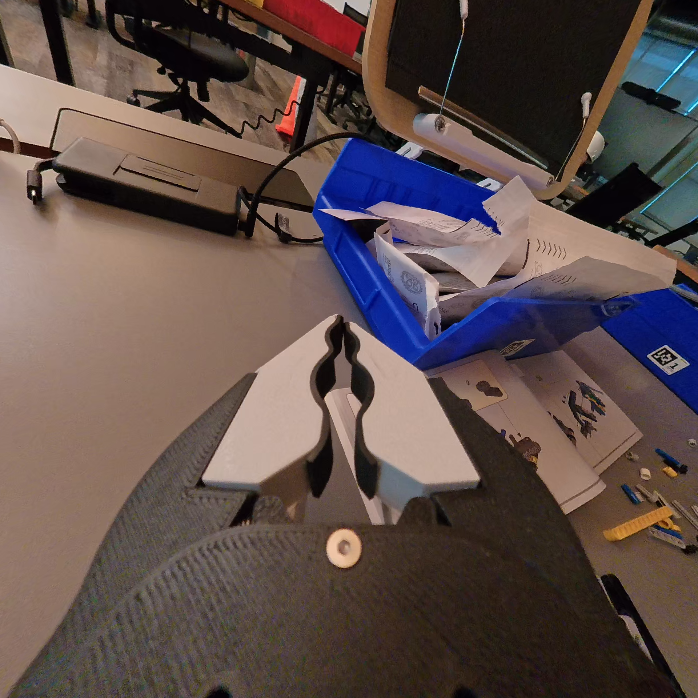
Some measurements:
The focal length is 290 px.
Compare the point at [525, 477] with the point at [478, 144]: which one is closer to the camera?
a: the point at [478, 144]
b: the point at [525, 477]
-> b
Need the farther of the point at [438, 38] and the point at [293, 119] from the camera.
a: the point at [293, 119]
b: the point at [438, 38]
-> a
What distance separates the point at [438, 38] from the point at [52, 43]?
a: 174.1cm
b: 104.7cm
-> a
